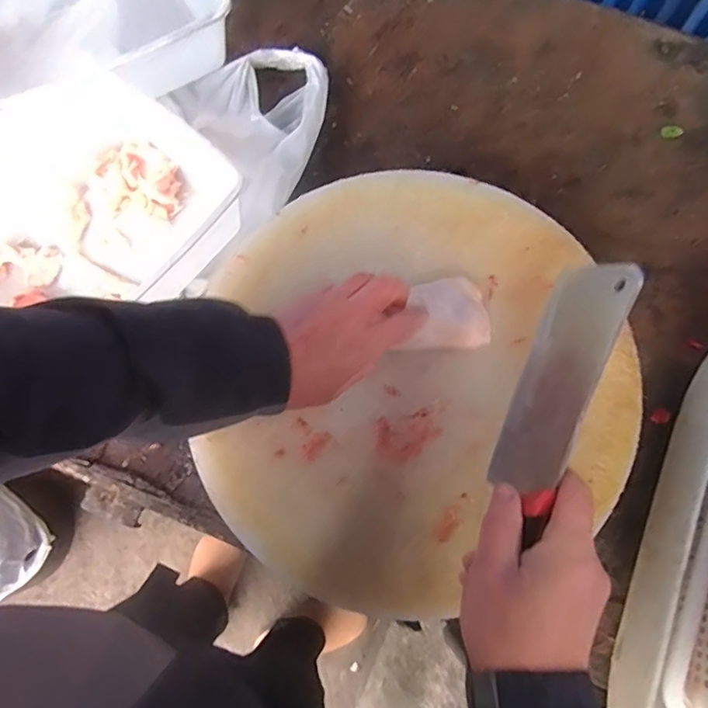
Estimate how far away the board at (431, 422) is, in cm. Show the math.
Endpoints: (190, 442), (637, 439)
Actual span: about 41.0 cm
Apparent span = sqrt((637 - 190)^2 + (442 - 439)^2) = 447 px
Focal length: about 560 px
Depth = focal length * actual span / apparent span = 560 * 41.0 / 447 = 51.4 cm
